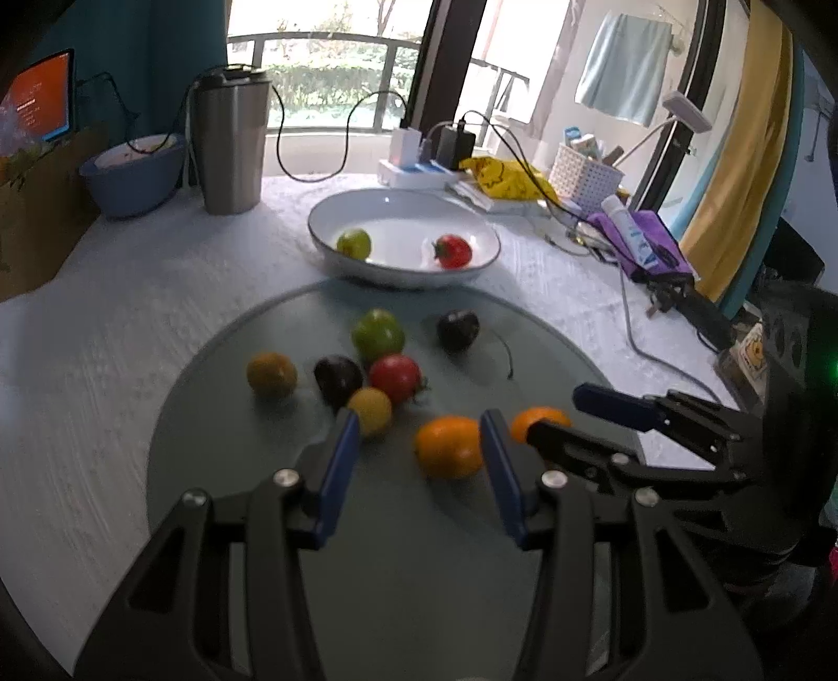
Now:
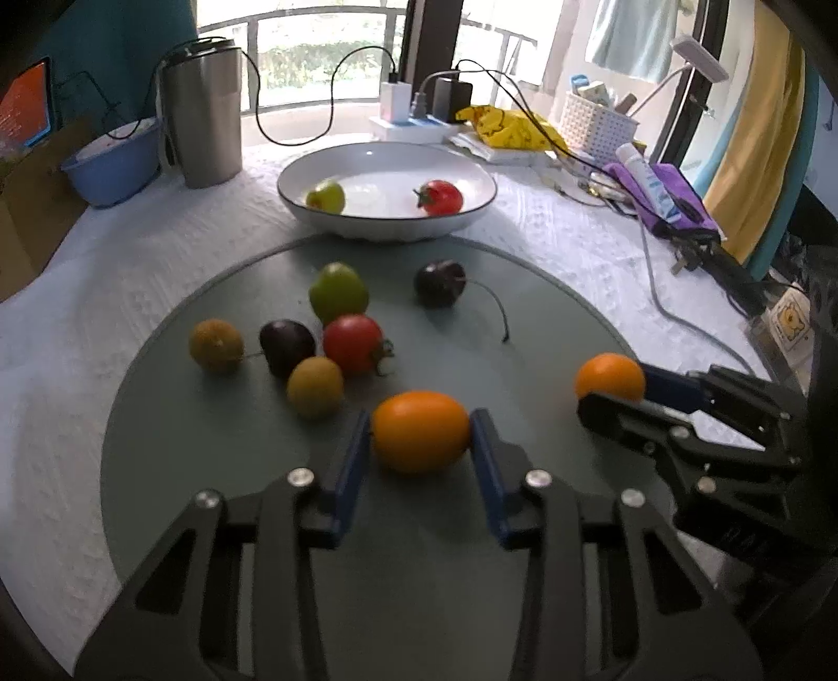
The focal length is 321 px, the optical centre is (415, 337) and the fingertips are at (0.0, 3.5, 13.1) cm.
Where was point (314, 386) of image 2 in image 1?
[370, 413]
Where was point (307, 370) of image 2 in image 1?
[363, 400]
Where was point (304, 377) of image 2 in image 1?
[361, 405]
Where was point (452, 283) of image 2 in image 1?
[470, 330]
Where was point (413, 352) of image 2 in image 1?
[439, 386]
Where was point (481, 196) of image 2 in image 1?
[488, 252]
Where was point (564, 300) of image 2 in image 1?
[555, 343]
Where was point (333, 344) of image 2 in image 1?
[381, 379]
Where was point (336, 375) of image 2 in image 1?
[387, 405]
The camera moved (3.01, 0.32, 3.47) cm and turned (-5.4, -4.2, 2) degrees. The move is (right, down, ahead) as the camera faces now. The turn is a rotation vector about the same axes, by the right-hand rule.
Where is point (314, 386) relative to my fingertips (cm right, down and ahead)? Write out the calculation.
In image 1: (370, 413)
Lens distortion: small
Corrected for the turn = (370, 413) rotated by (5.4, 4.2, -2) degrees = (396, 382)
Disparity in x = 396 - 314 = 82 px
Pixels from centre = 396 - 415 = -19 px
Depth = (focal length × move right - pixels from centre × move ahead) / disparity = (321 × 3.01 - (-19) × 3.47) / 82 = (966.21 - (-65.93)) / 82 = 1032.14 / 82 = 12.6 cm
Right of the camera ≈ -4.2 cm
Down from the camera ≈ 2.0 cm
From the fingertips = (right, down, depth) - fingertips = (-4.2, 2.0, 12.6) - (0.0, 3.5, 13.1) = (-4.2, -1.5, -0.5) cm
Between the fingers? maybe
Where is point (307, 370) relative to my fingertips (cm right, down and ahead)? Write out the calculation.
In image 1: (363, 400)
Lens distortion: small
Corrected for the turn = (363, 400) rotated by (5.4, 4.2, -2) degrees = (389, 370)
Disparity in x = 389 - 307 = 82 px
Pixels from centre = 389 - 415 = -26 px
Depth = (focal length × move right - pixels from centre × move ahead) / disparity = (321 × 3.01 - (-26) × 3.47) / 82 = (966.21 - (-90.22)) / 82 = 1056.43 / 82 = 12.9 cm
Right of the camera ≈ -4.6 cm
Down from the camera ≈ 1.4 cm
From the fingertips = (right, down, depth) - fingertips = (-4.6, 1.4, 12.9) - (0.0, 3.5, 13.1) = (-4.6, -2.1, -0.2) cm
Between the fingers? no
